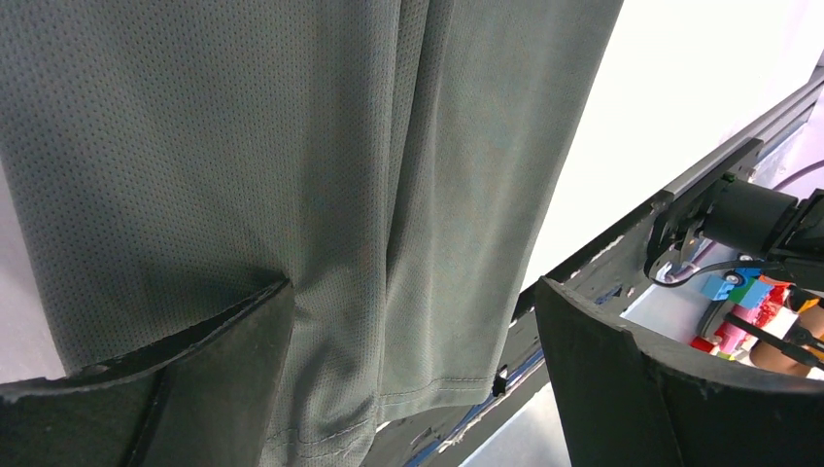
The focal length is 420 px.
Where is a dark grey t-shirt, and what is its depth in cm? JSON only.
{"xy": [291, 146], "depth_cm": 12.4}
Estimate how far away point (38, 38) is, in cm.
8.2
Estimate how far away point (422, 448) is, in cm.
27.2
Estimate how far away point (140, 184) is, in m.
0.103
